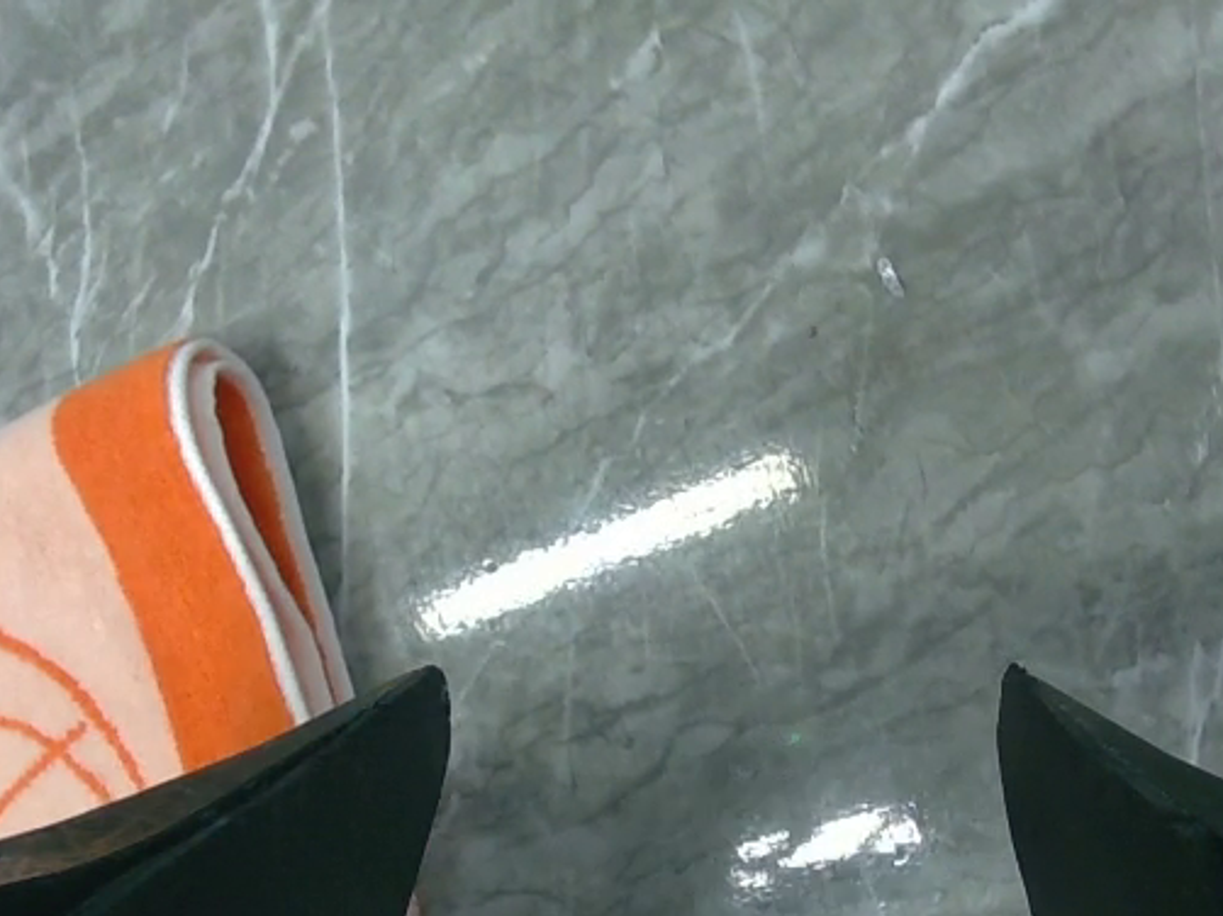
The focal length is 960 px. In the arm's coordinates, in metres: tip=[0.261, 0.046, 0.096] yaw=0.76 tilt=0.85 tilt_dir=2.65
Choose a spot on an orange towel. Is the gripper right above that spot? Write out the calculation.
Orange towel: pixel (144, 632)
Where the gripper would land: (856, 630)
Gap right in the image: about -0.204 m
Gap up in the image: about -0.007 m
Image right, in the arm's axes = (cos(yaw), sin(yaw)) = (cos(0.76), sin(0.76)) = (0.725, 0.689)
Image up, in the arm's axes = (-sin(yaw), cos(yaw)) = (-0.689, 0.725)
Move = gap right * image right + gap up * image up = -0.204 * (0.725, 0.689) + (-0.007) * (-0.689, 0.725) = (-0.143, -0.146) m
Target = tip + move = (0.261, 0.046) + (-0.143, -0.146) = (0.118, -0.100) m
Distance to move = sqrt((-0.143)^2 + (-0.146)^2) = 0.204 m
Lined up (within 0.02 m)? 0.204 >= 0.02, so no
